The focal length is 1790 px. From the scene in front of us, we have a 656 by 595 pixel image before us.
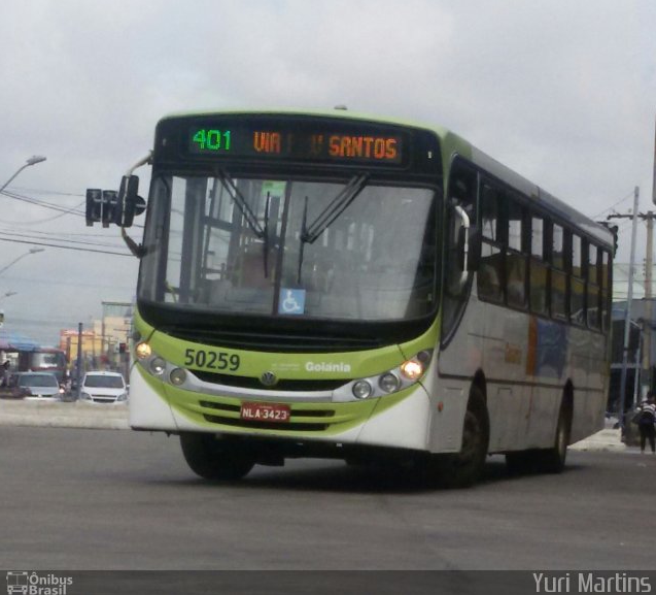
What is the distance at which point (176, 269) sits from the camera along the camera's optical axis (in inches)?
620

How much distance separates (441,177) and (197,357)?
2.67m

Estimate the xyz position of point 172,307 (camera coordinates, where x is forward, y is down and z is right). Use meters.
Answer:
(15.68, 0.09, -1.36)

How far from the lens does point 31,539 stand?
10.5 m

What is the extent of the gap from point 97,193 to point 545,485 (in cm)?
1789

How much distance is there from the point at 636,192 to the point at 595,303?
5098 centimetres

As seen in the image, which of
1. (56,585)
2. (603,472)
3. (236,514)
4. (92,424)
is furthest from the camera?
(92,424)

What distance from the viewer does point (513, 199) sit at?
61.5 ft

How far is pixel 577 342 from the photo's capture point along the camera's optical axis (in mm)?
22704

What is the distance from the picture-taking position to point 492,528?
494 inches

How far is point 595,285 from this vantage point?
24.0m

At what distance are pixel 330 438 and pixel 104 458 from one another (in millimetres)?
7383

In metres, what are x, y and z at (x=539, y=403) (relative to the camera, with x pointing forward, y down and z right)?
(20.66, 1.23, 2.44)

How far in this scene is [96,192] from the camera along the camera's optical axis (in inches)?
1400

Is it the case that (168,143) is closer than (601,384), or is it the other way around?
(168,143)

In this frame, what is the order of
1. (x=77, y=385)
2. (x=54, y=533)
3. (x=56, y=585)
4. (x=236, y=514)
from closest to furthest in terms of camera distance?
(x=56, y=585), (x=54, y=533), (x=236, y=514), (x=77, y=385)

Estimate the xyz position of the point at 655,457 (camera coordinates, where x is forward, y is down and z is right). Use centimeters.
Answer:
(3447, 308, 631)

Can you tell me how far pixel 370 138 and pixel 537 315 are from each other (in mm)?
4685

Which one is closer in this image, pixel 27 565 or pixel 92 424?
pixel 27 565

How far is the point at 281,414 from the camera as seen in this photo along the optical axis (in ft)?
50.4

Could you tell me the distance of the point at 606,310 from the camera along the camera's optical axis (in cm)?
2528

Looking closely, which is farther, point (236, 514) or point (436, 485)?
point (436, 485)

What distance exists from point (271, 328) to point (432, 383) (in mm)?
1479
